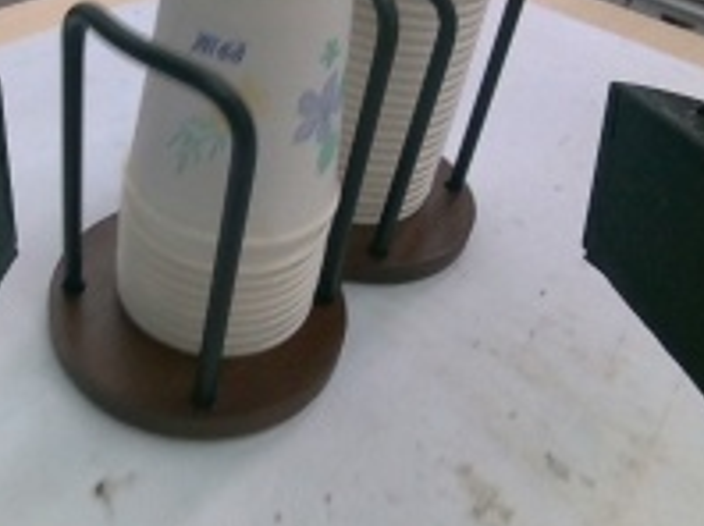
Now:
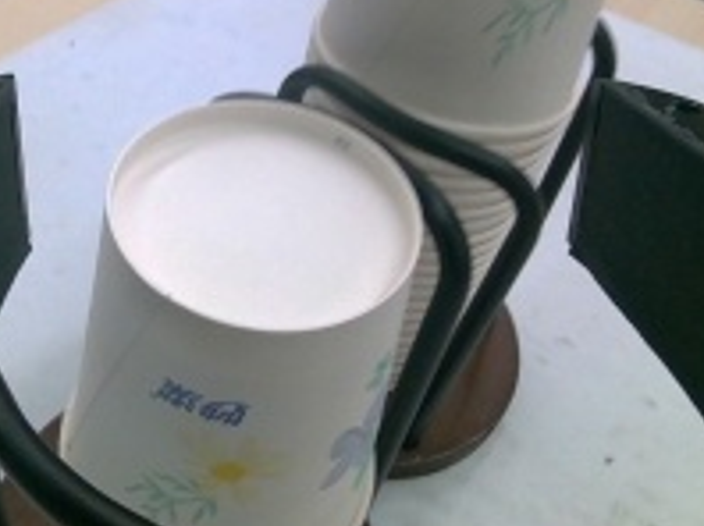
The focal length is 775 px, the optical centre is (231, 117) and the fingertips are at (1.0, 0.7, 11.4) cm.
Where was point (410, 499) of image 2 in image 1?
[378, 297]
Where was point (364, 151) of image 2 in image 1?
out of view
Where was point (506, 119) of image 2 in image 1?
out of view
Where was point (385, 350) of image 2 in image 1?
[332, 38]
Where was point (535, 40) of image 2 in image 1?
out of view
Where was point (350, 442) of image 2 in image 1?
[311, 106]
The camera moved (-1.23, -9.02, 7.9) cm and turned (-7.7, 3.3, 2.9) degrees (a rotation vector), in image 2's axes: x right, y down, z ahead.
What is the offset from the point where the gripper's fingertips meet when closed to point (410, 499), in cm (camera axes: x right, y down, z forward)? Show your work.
Same point in image 1: (378, 297)
Lens distortion: small
Without the rotation = (378, 297) rotated by (7.7, -3.3, -2.9) degrees = (336, 183)
Parallax in y = 183 - 499 = -316 px
Pixels from centre = 183 - 117 = 66 px
Depth = (focal length * move down - pixels from centre * move ahead) / parallax = (775 * (-9.02) - 66 * 7.9) / (-316) = (-6990.5 - 521.4) / (-316) = -7511.9 / (-316) = 23.8 cm
Right of the camera = (x - centre x) * depth / focal length = (410 - 231) * 23.8 / 775 = 5.5 cm
Down from the camera = (y - centre y) * depth / focal length = (499 - 117) * 23.8 / 775 = 11.7 cm
Offset = (right, down, depth) - fingertips = (5.5, 11.7, 23.8) - (1.0, 0.7, 11.4) = (4.5, 11.0, 12.4) cm
Between the fingers? no
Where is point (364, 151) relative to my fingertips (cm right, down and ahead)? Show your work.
Same point in image 1: out of view, so can't triangulate
Estimated depth ~ 14.3 cm
Right of the camera = (x - centre x) * depth / focal length = (364 - 231) * 14.3 / 775 = 2.5 cm
Down from the camera = (y - centre y) * depth / focal length = (151 - 117) * 14.3 / 775 = 0.6 cm
Offset = (right, down, depth) - fingertips = (2.5, 0.6, 14.3) - (1.0, 0.7, 11.4) = (1.5, -0.1, 2.9) cm
Between the fingers? no
